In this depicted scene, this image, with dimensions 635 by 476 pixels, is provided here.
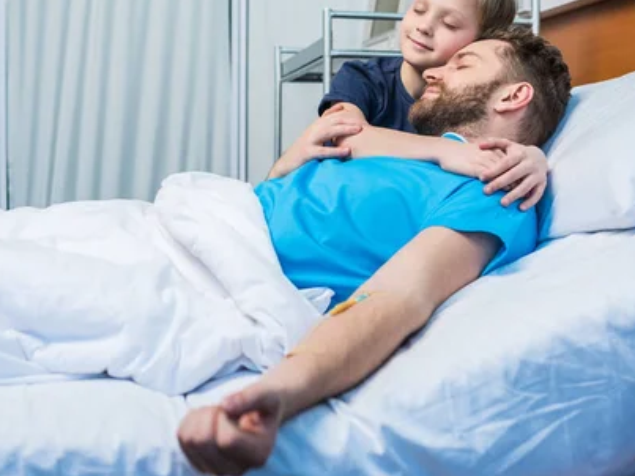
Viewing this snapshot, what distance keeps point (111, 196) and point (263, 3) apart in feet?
3.06

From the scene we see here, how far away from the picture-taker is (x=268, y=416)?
2.11ft

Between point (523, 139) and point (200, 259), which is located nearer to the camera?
point (200, 259)

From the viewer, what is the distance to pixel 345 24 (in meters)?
3.25

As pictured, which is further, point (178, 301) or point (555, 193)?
point (555, 193)

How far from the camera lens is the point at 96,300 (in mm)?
825

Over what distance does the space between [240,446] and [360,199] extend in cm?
52

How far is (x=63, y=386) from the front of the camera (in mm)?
773

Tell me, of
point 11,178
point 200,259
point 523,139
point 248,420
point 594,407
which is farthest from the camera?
point 11,178

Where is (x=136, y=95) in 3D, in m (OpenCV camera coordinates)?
(-0.68, -0.54, 3.17)

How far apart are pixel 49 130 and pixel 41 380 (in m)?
2.46

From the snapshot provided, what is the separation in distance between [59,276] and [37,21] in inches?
97.2

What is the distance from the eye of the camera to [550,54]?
1.28 m

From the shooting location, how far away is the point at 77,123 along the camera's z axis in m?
3.13

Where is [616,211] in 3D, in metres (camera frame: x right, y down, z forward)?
(0.34, -0.03, 0.95)

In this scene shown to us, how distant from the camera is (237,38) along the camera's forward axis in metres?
3.12

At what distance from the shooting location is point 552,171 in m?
1.11

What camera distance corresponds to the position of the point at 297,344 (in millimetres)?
802

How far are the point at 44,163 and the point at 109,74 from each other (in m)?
0.40

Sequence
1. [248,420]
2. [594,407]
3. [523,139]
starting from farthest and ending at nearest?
[523,139] > [594,407] > [248,420]

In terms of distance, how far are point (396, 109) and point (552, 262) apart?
2.25 ft

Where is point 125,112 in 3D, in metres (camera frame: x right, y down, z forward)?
(-0.72, -0.47, 3.15)

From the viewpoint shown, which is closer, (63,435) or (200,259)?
(63,435)
